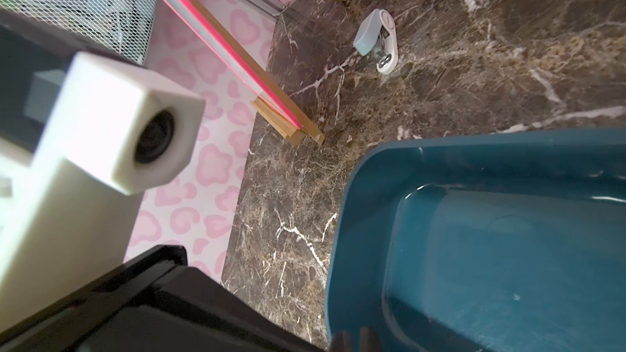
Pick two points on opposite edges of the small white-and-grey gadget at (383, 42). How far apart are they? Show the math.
True span ≈ 5.3 cm
Opposite edges: (362, 21), (398, 57)
Span in pixels = √((398 − 362)² + (57 − 21)²) = 51 px
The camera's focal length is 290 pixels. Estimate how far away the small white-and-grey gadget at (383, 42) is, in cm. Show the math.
Distance from the camera = focal length × true span ÷ span in pixels = 290 × 5.3 ÷ 51 = 30.1 cm
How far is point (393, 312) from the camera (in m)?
0.260
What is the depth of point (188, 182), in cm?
63.8
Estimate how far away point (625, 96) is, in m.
0.167
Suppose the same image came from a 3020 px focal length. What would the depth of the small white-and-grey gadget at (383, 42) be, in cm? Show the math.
Distance from the camera = focal length × true span ÷ span in pixels = 3020 × 5.3 ÷ 51 = 313.8 cm
